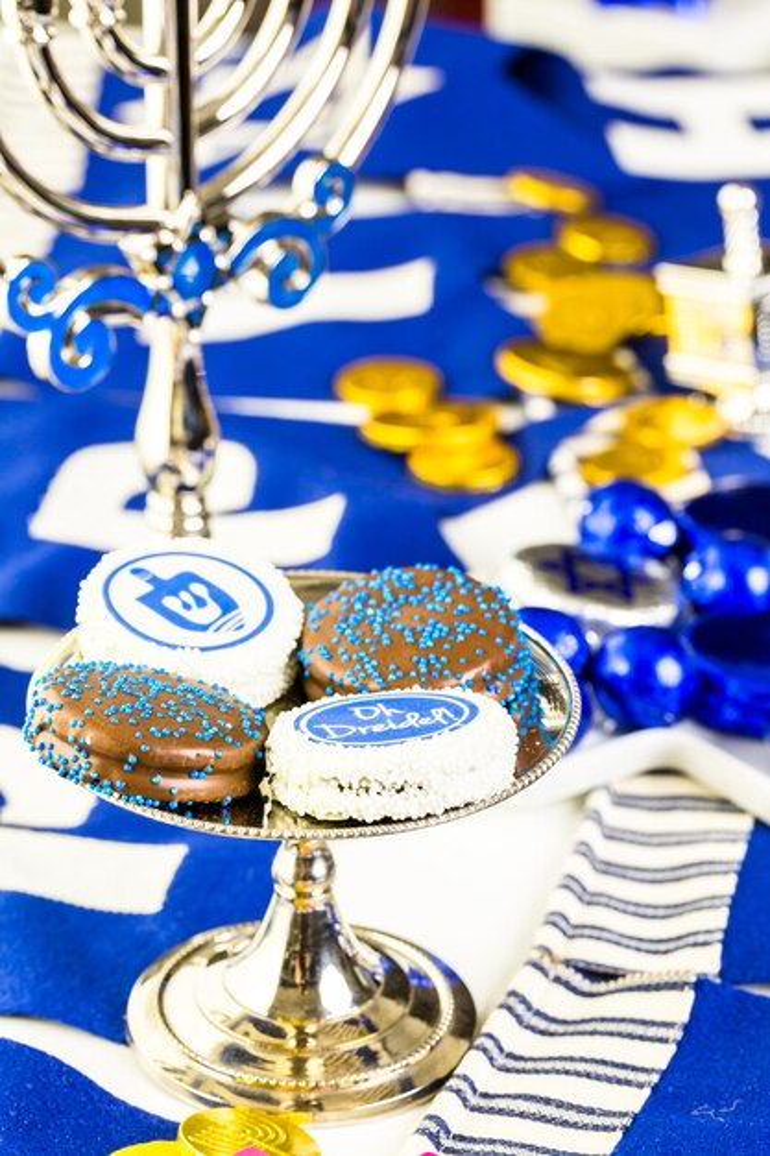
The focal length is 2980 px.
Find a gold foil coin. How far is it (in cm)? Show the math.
Pixel: (244, 1132)
Opposite edges: (180, 1131), (314, 1142)
Size in pixels = sqrt((314 - 180)**2 + (1142 - 1131)**2) = 134 px
Physical size ~ 2.5 cm
Depth = focal length * physical size / size in pixels = 2980 * 2.5 / 134 = 55.6 cm
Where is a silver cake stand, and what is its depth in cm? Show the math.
Pixel: (312, 963)
Opposite edges: (213, 1103), (541, 641)
Size in pixels = sqrt((541 - 213)**2 + (1103 - 641)**2) = 567 px
Physical size ~ 11.4 cm
Depth = focal length * physical size / size in pixels = 2980 * 11.4 / 567 = 59.9 cm
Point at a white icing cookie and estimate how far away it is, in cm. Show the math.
Pixel: (392, 754)
Opposite edges: (268, 763), (517, 743)
Size in pixels = sqrt((517 - 268)**2 + (763 - 743)**2) = 250 px
Physical size ~ 4.6 cm
Depth = focal length * physical size / size in pixels = 2980 * 4.6 / 250 = 54.8 cm
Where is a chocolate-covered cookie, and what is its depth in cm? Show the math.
Pixel: (146, 734)
Opposite edges: (30, 710), (261, 758)
Size in pixels = sqrt((261 - 30)**2 + (758 - 710)**2) = 236 px
Physical size ~ 4.4 cm
Depth = focal length * physical size / size in pixels = 2980 * 4.4 / 236 = 55.6 cm
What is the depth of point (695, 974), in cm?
62.1
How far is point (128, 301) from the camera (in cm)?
70.1
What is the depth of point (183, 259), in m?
0.704
